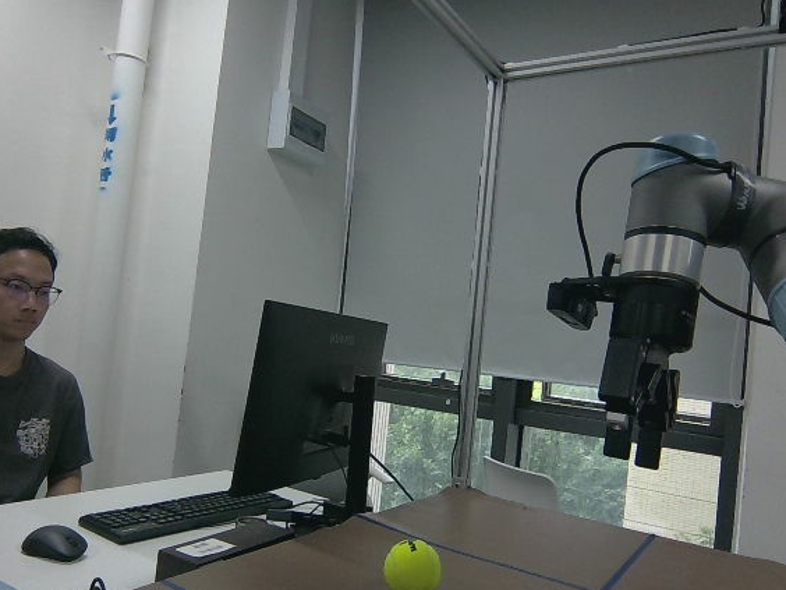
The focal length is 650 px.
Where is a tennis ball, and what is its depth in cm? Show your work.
Pixel: (411, 568)
Edges: (383, 569), (441, 569)
Size in pixels = 441 - 383 = 58 px
Actual size ≈ 6.7 cm
Distance from the camera = focal length · actual size / size in pixels = 650 · 6.7 / 58 = 75.1 cm
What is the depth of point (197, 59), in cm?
241.4
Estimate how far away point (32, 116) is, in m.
2.415
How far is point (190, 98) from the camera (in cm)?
241.0
